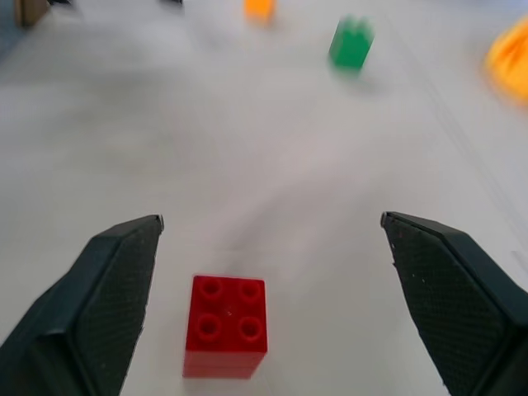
### Looking at the red cube at (227,324), how wide is it?
The red cube at (227,324) measures 1.2 in across.

### Longest visible extent of the red cube at (227,324)?
The length of the red cube at (227,324) is about 1.8 in.

### Let me know the depth of the red cube at (227,324).
By my estimate, the red cube at (227,324) is 5.1 in from the camera.

